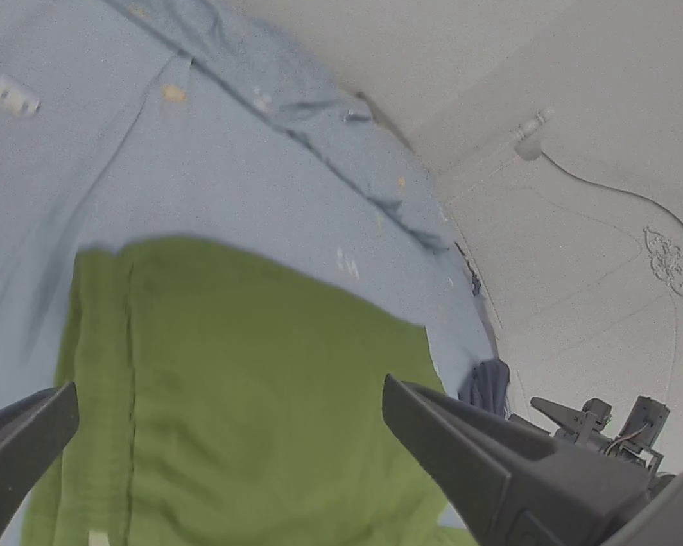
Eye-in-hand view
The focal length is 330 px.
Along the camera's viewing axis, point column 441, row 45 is 140.2cm out.
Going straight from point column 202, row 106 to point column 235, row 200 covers 14.3cm.
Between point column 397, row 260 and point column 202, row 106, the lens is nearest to point column 202, row 106.
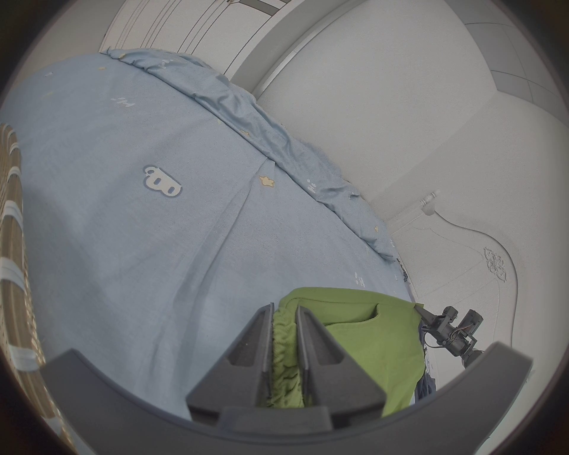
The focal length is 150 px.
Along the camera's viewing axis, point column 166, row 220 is 12.0cm out.
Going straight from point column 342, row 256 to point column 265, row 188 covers 22.4cm.
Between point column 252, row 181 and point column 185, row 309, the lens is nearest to point column 185, row 309.
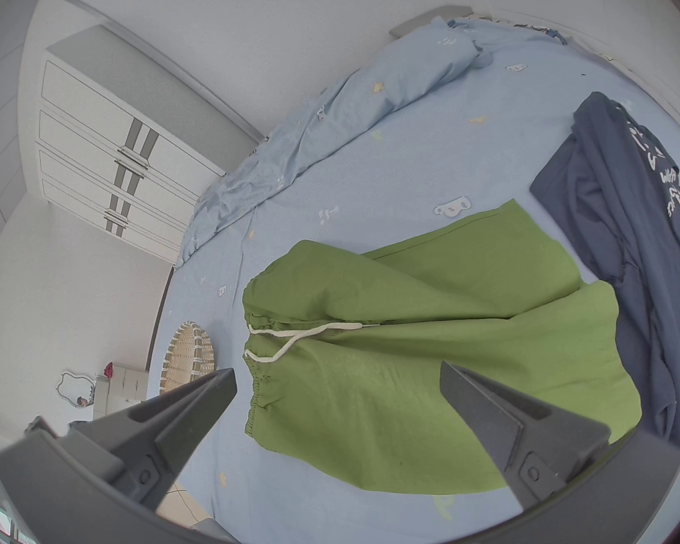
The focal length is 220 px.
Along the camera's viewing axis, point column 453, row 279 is 21.9cm out.
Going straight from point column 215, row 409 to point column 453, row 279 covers 23.2cm.
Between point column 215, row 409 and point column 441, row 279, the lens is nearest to point column 215, row 409.
